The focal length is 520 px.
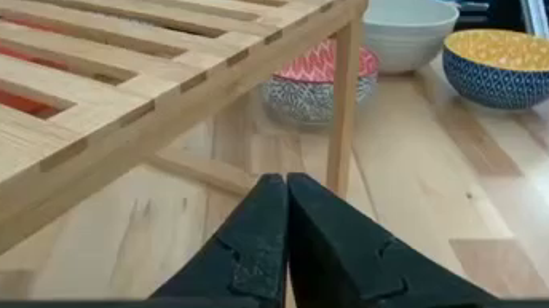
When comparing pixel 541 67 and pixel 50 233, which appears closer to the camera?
pixel 50 233

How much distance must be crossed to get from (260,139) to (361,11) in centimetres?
21.0

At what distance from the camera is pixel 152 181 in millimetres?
431

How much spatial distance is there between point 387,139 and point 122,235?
0.874 ft

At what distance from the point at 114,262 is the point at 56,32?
17.5cm

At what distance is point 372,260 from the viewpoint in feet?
0.23

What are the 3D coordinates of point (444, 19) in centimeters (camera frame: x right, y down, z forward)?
(20.5, -16.4, 63.1)

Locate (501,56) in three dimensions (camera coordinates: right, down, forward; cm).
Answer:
(26.0, -11.3, 60.6)

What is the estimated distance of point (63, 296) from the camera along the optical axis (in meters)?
0.32

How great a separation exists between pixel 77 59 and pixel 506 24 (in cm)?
74.0

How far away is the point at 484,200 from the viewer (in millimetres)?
424

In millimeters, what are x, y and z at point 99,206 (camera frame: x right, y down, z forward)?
(-136, 41, 396)

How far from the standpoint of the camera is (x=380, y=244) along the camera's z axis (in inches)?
2.95

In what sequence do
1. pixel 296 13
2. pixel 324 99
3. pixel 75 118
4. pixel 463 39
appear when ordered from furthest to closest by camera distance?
pixel 463 39
pixel 324 99
pixel 296 13
pixel 75 118

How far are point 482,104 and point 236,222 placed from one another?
53.4 centimetres

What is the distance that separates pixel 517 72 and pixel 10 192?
51.7 cm

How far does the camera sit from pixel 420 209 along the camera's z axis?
1.345ft

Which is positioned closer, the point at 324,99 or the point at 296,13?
the point at 296,13

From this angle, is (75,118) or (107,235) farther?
(107,235)

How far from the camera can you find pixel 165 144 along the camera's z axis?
0.17 m

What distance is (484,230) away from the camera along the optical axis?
392 mm

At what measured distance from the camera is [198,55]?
187 millimetres

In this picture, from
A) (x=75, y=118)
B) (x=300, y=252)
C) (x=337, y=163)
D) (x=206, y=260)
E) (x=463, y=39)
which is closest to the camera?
(x=206, y=260)
